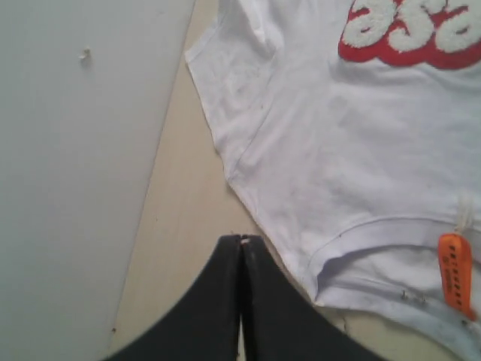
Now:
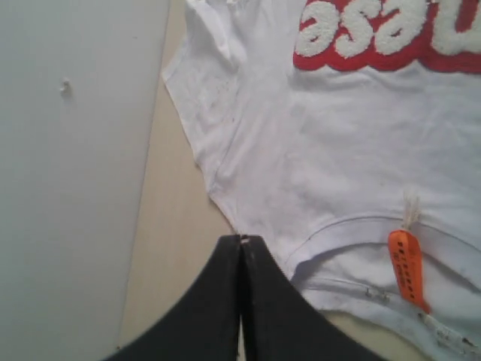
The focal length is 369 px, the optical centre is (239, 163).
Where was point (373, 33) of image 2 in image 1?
[435, 29]
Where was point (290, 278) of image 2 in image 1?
[316, 275]
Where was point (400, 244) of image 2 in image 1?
[452, 248]
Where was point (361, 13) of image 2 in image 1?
[422, 7]
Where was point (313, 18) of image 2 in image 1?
[366, 8]
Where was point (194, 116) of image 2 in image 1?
[217, 101]
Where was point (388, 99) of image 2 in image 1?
[445, 98]
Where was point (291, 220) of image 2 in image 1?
[320, 215]
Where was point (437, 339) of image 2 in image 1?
out of view
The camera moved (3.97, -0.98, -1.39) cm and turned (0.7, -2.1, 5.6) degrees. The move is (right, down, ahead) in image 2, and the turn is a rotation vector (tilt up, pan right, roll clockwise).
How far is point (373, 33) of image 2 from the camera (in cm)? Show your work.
Same point in image 1: (435, 29)
Lens distortion: small
Corrected for the turn = (435, 29) rotated by (-0.7, 2.1, -5.6) degrees = (438, 12)
Disparity in x = 438 - 373 = 65 px
Pixels from centre = 438 - 239 = 199 px
Depth = (focal length · move right - pixels from centre · move ahead) / disparity = (369 · 3.97 - 199 · (-1.39)) / 65 = (1464.93 - (-276.61)) / 65 = 1741.54 / 65 = 26.8 cm
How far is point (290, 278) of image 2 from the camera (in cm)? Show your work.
Same point in image 1: (316, 275)
Lens distortion: small
Corrected for the turn = (316, 275) rotated by (-0.7, 2.1, -5.6) degrees = (341, 272)
Disparity in x = 341 - 290 = 51 px
Pixels from centre = 341 - 239 = 102 px
Depth = (focal length · move right - pixels from centre · move ahead) / disparity = (369 · 3.97 - 102 · (-1.39)) / 51 = (1464.93 - (-141.78)) / 51 = 1606.71 / 51 = 31.5 cm
